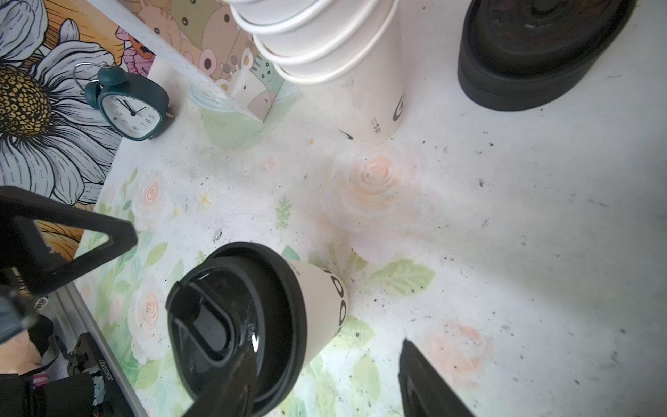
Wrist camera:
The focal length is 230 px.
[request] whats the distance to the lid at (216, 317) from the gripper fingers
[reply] 6.4 centimeters
